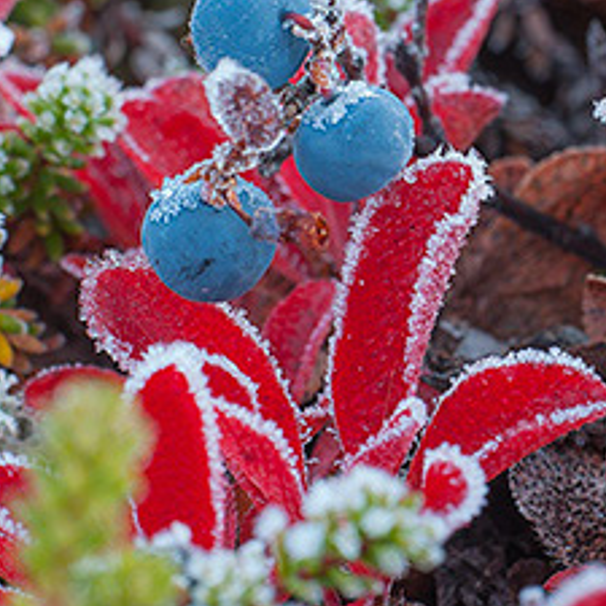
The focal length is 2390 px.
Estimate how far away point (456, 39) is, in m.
0.169
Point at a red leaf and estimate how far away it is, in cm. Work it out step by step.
Location: (397, 289)
Edges: (343, 443), (445, 154)
Size in the image = √((445 - 343)² + (443 - 154)²) = 306 px
True size ≈ 1.9 cm
Distance from the camera = focal length × true size / size in the image = 2390 × 1.9 / 306 = 14.8 cm
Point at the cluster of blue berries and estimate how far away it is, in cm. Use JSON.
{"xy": [321, 141], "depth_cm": 14.1}
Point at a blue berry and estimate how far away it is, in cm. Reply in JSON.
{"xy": [208, 241], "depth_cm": 14.2}
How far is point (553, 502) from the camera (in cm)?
15.5
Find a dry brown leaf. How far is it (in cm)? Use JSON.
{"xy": [537, 265], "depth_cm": 17.5}
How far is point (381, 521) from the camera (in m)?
0.126
